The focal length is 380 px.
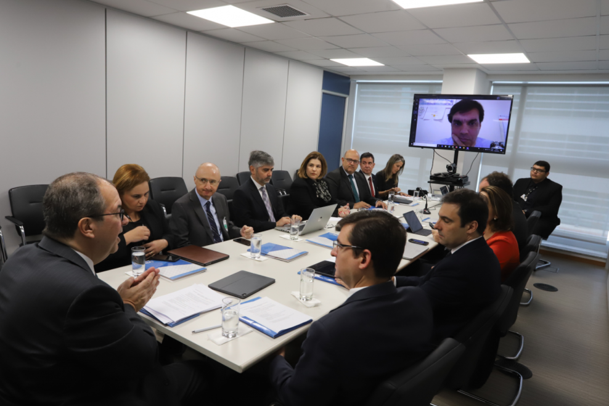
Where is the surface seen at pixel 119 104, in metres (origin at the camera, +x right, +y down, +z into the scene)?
(-2.07, -1.11, 4.30)

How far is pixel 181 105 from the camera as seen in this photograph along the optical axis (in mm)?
4945

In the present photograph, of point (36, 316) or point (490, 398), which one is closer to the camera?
point (36, 316)

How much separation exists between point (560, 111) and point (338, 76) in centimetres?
394

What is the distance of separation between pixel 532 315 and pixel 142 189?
3976 mm

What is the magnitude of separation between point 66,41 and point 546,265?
22.0ft

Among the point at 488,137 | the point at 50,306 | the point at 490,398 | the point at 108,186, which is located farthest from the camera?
the point at 488,137

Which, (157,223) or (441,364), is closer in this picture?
(441,364)

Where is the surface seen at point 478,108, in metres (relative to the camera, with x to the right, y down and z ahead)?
(2.62, -1.43, 5.78)

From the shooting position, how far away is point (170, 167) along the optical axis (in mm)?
4939

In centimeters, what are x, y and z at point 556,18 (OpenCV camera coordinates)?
(224, -164, 343)

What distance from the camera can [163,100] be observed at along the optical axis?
15.5 ft

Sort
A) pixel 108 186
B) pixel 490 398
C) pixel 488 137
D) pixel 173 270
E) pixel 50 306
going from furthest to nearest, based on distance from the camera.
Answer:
pixel 488 137, pixel 490 398, pixel 173 270, pixel 108 186, pixel 50 306

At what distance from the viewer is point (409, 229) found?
3.81 meters

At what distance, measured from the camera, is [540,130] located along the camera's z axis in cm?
647

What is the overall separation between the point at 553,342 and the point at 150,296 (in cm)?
354

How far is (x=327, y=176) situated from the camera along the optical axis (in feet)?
17.0

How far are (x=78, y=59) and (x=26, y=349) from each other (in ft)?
11.9

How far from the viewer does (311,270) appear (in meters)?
2.05

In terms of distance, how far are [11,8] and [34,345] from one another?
3540 millimetres

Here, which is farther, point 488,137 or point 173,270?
point 488,137

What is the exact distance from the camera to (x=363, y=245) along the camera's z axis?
1.41 m

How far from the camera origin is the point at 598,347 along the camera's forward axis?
11.3 feet
